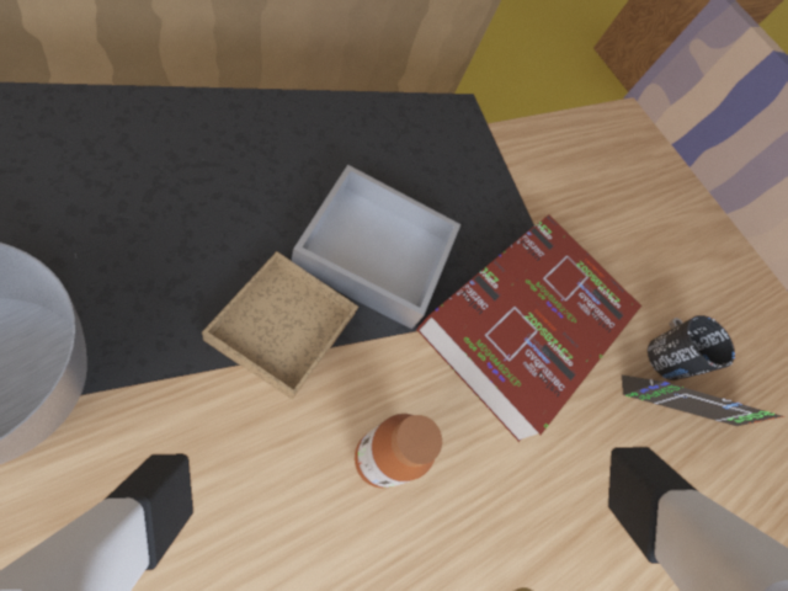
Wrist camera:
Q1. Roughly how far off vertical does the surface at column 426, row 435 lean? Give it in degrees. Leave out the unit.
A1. 90

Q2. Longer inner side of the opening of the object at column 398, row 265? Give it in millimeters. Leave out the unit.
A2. 113

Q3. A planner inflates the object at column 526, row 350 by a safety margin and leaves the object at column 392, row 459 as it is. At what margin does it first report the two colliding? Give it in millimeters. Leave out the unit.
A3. 79

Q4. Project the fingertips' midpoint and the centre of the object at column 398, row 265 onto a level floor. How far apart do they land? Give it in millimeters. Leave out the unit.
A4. 233

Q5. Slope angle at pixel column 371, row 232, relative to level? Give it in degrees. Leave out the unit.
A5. 0

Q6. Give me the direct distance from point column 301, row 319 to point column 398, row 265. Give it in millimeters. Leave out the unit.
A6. 109

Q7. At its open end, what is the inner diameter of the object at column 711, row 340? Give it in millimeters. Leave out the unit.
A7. 50

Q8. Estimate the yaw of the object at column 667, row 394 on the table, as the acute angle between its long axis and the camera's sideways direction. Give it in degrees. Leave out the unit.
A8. 9

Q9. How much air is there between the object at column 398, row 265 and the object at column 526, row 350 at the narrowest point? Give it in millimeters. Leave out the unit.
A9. 4

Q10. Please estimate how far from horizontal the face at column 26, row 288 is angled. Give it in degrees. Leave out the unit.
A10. 79

